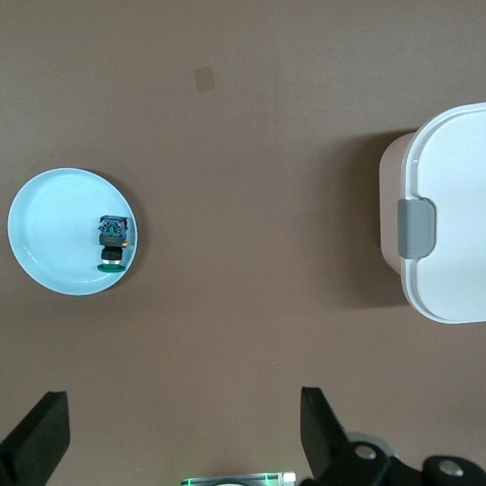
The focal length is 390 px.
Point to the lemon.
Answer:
lemon not found
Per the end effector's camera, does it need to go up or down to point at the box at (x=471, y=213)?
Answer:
up
